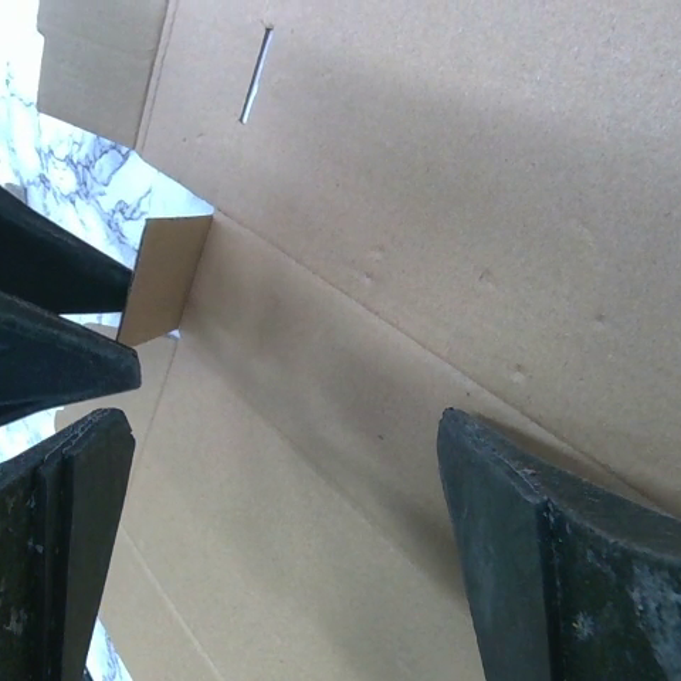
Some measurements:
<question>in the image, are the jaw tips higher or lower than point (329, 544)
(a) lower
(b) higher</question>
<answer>b</answer>
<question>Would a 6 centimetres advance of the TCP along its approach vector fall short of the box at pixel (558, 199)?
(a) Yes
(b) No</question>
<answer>b</answer>
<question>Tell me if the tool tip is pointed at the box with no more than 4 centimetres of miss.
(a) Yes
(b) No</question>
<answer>b</answer>
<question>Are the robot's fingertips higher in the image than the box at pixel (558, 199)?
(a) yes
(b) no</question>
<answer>b</answer>
